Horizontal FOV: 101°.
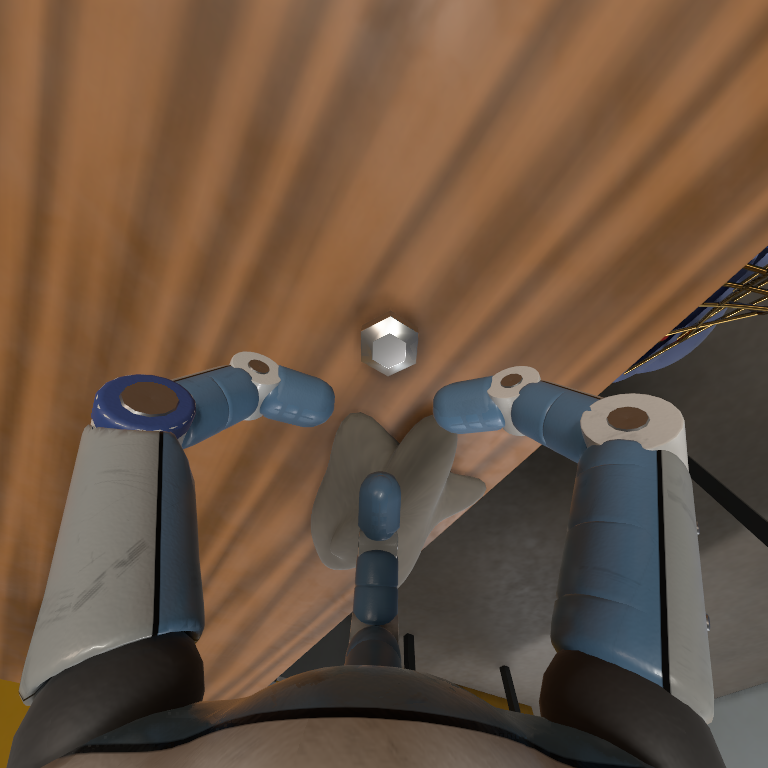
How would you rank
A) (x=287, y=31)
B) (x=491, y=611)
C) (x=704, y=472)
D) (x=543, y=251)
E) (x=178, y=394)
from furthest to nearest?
1. (x=491, y=611)
2. (x=704, y=472)
3. (x=543, y=251)
4. (x=287, y=31)
5. (x=178, y=394)

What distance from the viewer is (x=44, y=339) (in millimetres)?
216

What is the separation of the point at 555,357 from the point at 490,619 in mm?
2299

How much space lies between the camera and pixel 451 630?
6.526ft

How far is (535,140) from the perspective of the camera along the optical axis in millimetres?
157

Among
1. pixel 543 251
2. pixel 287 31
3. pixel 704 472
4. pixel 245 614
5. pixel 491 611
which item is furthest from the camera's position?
pixel 491 611

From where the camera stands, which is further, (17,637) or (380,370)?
(17,637)

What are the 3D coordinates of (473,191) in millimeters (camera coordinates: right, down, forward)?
(48, -104, 168)

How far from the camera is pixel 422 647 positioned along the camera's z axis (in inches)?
83.13

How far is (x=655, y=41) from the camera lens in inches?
5.48

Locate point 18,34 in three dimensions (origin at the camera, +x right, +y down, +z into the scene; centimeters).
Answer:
(-16.6, -15.9, 14.3)

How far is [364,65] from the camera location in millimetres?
145

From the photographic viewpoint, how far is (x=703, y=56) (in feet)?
0.464

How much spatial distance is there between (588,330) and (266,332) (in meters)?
0.213

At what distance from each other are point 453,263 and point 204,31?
15.7 cm

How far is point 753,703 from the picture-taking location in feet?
7.432

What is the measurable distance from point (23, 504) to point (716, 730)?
4.290 m

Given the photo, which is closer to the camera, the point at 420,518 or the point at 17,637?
the point at 420,518

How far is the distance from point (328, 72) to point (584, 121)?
0.125 metres

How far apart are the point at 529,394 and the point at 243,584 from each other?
410 mm

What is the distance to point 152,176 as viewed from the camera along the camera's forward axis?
168 mm

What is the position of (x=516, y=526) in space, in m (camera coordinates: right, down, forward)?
(0.629, 0.676, 1.485)

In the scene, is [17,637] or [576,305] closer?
[576,305]
